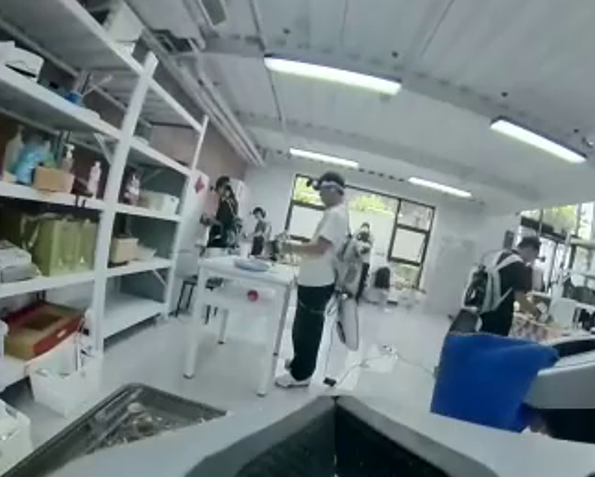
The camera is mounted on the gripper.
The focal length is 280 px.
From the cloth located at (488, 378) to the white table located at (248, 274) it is 1.6 meters.
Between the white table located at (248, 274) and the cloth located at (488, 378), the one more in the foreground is the cloth.
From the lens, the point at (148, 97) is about 1.9 meters away.
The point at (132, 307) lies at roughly 2.2 meters from the camera.
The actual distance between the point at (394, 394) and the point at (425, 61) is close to 3.0 meters.
